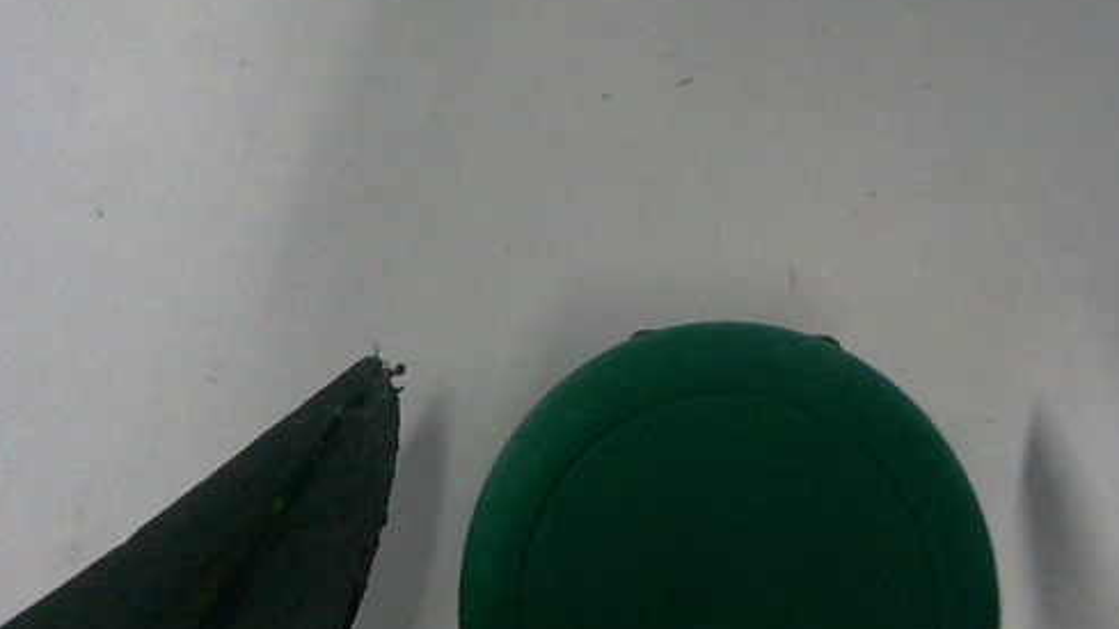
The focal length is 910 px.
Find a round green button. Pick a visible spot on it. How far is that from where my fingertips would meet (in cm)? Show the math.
Where the fingertips would meet: pixel (771, 392), depth ≈ 10.1 cm
Round green button: pixel (728, 522), depth ≈ 7.7 cm
Ahead = object depth − fingertip depth = 7.7 − 10.1 = -2.4 cm
Right of the fingertips ≈ -0.6 cm
Down from the fingertips ≈ 0.6 cm
Straight-line distance = √(ahead² + right² + down²) = √((-2.4)² + (-0.6)² + 0.6²) = 2.5 cm
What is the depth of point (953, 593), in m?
0.079
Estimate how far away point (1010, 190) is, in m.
0.145
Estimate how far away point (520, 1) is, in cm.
15.3
